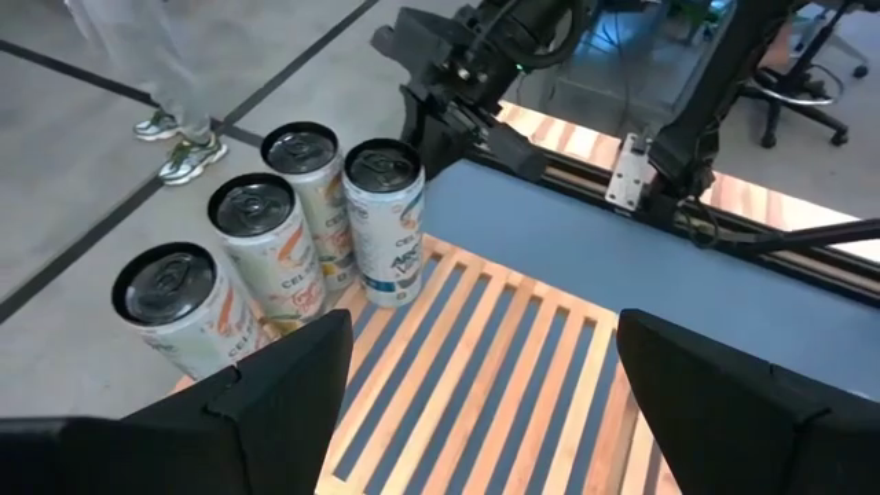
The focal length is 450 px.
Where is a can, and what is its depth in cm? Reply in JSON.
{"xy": [382, 178], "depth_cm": 31.5}
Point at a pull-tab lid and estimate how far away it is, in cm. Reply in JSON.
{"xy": [252, 204], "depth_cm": 29.3}
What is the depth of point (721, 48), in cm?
52.3
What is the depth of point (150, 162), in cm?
193.7
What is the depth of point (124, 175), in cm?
188.2
